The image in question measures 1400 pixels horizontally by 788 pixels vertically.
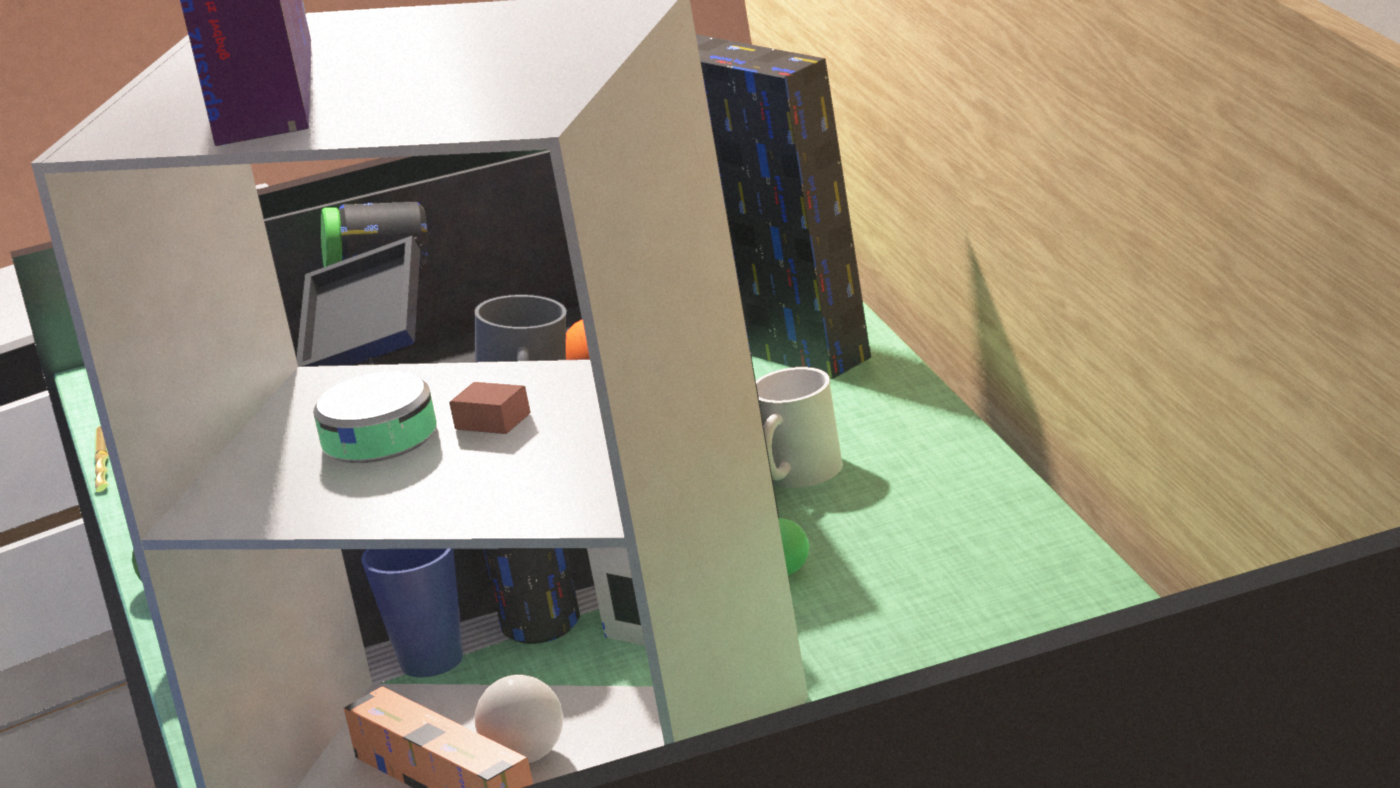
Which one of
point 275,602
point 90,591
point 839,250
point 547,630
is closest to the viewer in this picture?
point 275,602

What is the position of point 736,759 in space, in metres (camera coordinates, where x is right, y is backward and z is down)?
(0.019, -1.642, 0.188)

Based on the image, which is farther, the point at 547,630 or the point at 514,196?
the point at 514,196

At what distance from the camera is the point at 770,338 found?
301.4 centimetres

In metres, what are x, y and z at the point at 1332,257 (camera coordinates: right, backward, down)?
(0.413, -2.088, -0.089)

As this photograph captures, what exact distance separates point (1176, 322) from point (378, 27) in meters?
0.636

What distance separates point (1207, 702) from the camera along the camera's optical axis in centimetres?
171.4

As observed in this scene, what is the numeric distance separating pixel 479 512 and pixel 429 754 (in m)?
0.274

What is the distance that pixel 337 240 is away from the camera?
10.006ft

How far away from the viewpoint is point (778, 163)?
9.517 feet

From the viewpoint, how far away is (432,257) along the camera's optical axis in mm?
3164

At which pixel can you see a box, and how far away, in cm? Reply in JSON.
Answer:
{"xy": [785, 205], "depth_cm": 291.8}

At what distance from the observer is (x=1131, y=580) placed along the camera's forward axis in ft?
8.302

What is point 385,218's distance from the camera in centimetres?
306.0

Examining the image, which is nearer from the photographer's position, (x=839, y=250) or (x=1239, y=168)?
(x=1239, y=168)

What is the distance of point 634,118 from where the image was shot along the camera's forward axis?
2.107 m

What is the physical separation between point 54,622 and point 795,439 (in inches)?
50.79

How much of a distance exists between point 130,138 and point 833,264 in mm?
966
